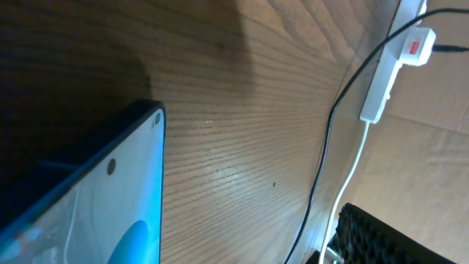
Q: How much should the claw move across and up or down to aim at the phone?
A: 32 mm left, 36 mm up.
